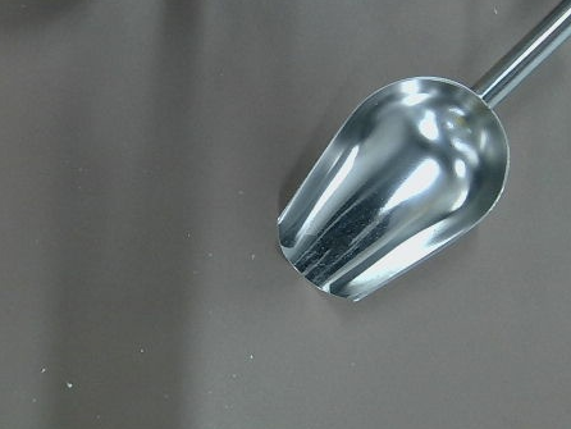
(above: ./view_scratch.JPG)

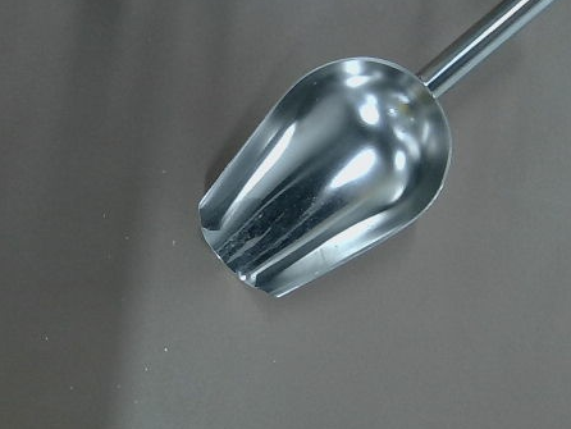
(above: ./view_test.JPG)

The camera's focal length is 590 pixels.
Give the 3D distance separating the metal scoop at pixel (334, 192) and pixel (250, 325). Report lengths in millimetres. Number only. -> 94
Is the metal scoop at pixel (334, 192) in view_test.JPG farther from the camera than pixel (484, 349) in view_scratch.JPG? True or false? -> false
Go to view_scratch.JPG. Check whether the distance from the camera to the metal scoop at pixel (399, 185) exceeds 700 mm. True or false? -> false
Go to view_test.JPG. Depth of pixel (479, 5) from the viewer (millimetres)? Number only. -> 357
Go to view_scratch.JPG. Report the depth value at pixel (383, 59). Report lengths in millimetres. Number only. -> 387
